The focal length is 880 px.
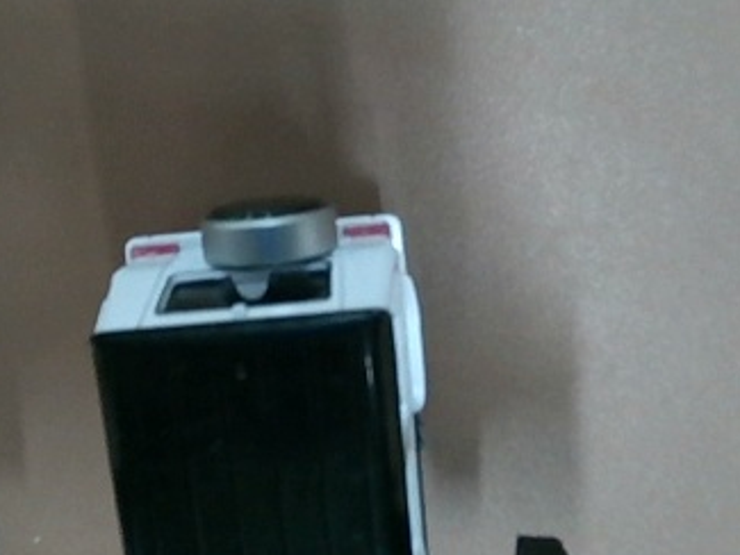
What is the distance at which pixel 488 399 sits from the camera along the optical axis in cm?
18.2

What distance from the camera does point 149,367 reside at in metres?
0.125

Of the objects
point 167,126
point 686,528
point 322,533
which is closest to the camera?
point 322,533

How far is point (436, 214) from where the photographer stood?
0.173m

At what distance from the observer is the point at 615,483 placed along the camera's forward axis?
0.616 ft

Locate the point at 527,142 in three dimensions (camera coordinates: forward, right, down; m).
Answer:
(0.170, 0.030, -0.026)

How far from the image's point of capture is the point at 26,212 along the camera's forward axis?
6.68 inches

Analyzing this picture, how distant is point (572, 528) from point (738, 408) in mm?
42

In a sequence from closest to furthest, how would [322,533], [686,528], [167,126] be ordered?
[322,533] → [167,126] → [686,528]

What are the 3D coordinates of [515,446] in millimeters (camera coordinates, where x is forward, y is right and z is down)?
(185, 30, 35)

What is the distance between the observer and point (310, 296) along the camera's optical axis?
0.429 feet

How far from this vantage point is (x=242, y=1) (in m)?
0.162

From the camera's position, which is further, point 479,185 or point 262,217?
point 479,185

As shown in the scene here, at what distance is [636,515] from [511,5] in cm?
10.8

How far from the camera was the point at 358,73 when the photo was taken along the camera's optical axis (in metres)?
0.166

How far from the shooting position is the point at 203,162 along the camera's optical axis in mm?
169

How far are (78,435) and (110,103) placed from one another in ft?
0.226

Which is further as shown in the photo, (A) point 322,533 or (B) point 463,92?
(B) point 463,92

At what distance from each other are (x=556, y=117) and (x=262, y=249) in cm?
6.7

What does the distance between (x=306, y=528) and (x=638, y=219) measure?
0.089m

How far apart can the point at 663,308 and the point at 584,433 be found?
3.0cm

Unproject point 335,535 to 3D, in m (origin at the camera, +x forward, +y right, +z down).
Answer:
(0.132, -0.005, 0.038)
